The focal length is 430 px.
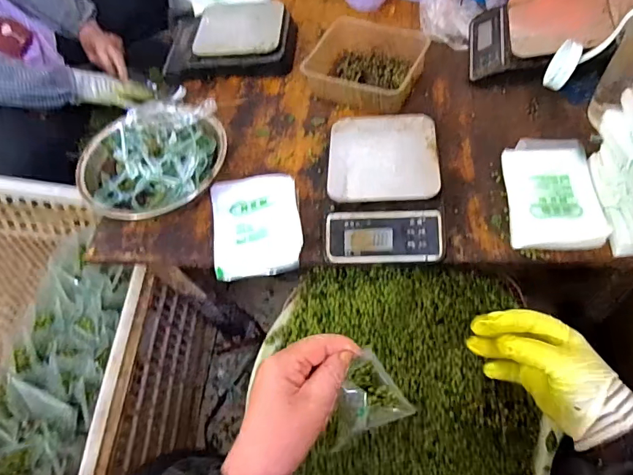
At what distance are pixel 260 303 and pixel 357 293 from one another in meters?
0.46

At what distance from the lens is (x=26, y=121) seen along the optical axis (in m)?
0.91

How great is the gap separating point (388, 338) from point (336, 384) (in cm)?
21.5

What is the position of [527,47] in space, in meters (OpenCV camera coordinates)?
(0.322, -0.289, 0.601)

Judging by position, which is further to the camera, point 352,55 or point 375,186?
point 352,55

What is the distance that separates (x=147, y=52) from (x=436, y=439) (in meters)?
1.02

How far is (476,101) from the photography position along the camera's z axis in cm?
64.9

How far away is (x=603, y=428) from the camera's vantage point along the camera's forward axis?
0.33 m

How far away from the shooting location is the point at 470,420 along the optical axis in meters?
0.49

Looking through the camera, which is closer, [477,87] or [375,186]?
[375,186]

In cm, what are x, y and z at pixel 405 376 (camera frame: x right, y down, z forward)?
(11.3, 16.7, 52.5)

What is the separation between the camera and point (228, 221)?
23.85 inches

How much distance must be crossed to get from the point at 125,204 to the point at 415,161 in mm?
384

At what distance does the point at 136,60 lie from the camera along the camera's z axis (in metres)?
1.04

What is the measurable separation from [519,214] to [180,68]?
0.61 meters

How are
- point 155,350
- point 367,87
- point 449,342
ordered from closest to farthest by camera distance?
point 449,342 → point 367,87 → point 155,350

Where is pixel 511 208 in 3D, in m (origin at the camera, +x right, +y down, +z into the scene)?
(0.258, -0.038, 0.532)

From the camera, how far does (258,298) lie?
0.99m

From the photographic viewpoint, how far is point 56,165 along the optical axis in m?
0.96

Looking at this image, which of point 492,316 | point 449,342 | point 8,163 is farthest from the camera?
point 8,163

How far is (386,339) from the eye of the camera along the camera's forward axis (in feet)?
1.80

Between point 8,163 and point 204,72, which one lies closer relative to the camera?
point 204,72

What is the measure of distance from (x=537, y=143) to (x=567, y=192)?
0.272 ft
